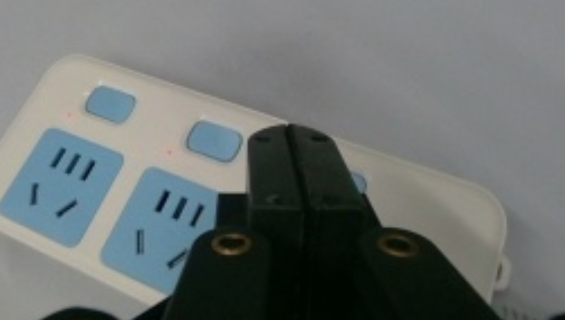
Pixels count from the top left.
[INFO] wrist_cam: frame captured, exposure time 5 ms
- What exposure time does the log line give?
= 5 ms
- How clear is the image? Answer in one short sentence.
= The image is slightly soft and low in resolution, but the main things are easy to make out.
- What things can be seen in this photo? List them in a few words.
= power strip, black gripper, grey surface
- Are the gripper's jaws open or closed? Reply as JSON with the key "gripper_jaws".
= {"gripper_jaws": "closed"}
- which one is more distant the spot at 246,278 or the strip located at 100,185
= strip located at 100,185
